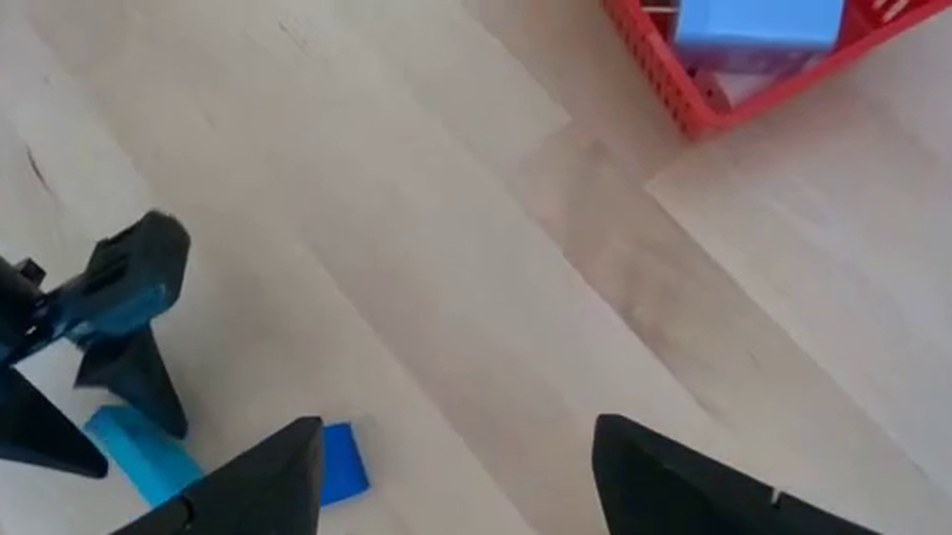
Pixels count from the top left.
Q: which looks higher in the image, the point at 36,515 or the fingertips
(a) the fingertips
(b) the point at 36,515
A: a
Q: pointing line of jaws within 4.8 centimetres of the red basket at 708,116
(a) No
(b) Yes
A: a
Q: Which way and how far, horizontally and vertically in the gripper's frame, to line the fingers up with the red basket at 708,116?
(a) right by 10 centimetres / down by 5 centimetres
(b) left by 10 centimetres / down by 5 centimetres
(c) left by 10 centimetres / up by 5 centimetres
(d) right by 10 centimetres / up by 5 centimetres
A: d
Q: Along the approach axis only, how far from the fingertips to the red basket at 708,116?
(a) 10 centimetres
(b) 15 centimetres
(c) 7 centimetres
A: b
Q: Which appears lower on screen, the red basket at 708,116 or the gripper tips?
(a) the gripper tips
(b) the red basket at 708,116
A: a
